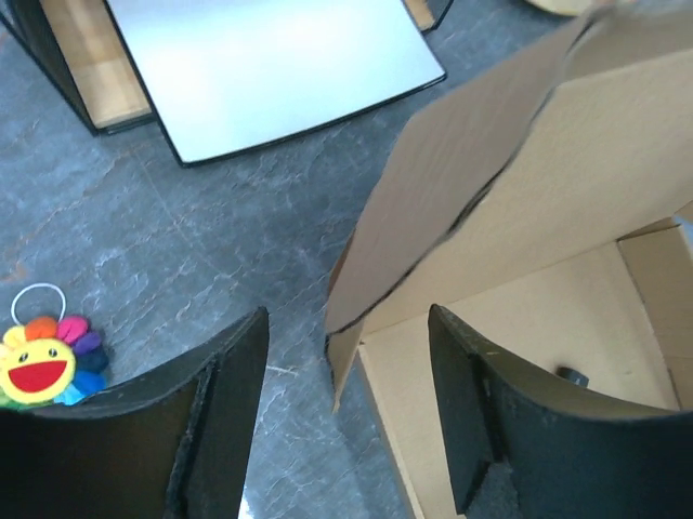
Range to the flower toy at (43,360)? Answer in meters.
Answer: 0.259 meters
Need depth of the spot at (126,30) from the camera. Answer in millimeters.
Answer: 288 millimeters
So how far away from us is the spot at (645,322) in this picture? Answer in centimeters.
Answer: 37.9 centimeters
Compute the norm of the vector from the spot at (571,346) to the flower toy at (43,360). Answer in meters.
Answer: 0.391 meters
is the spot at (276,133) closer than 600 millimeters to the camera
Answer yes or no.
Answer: Yes
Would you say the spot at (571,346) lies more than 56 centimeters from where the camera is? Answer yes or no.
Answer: No
